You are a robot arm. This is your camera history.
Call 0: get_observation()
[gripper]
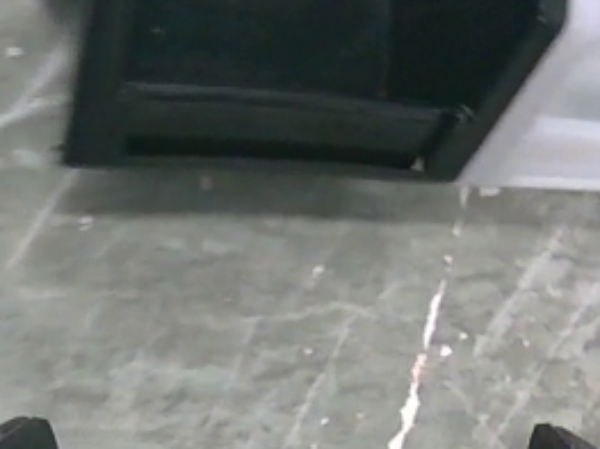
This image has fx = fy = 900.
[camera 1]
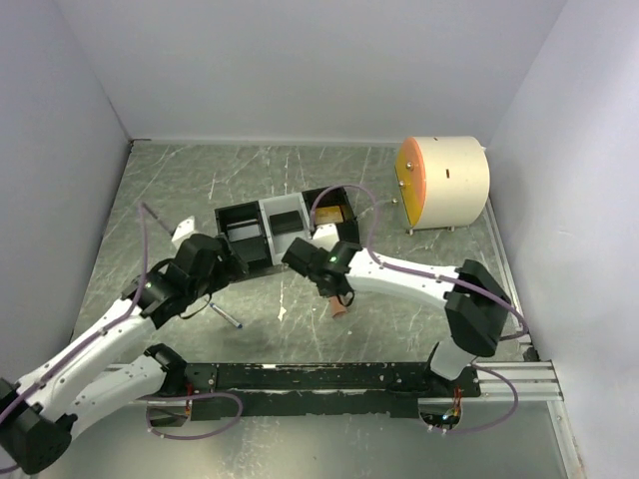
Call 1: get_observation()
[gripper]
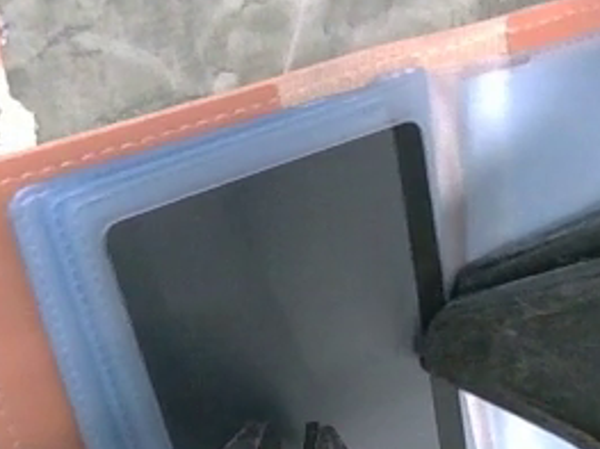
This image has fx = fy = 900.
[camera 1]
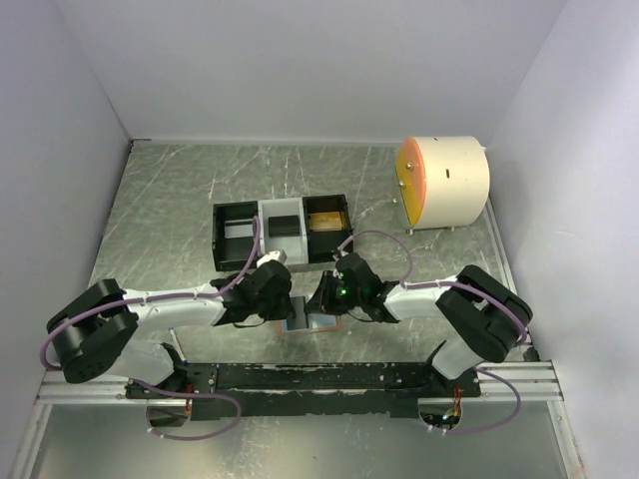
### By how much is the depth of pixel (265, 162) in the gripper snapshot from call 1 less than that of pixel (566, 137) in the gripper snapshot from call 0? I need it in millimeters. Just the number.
136

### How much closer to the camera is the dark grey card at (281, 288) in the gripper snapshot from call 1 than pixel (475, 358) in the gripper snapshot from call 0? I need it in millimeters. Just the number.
176

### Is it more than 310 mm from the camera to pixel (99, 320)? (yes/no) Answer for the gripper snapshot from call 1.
No

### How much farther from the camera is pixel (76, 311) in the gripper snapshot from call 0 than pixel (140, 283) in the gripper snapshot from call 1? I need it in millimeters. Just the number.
124

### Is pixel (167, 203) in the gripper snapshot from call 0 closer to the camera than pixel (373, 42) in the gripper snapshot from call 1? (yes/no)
No

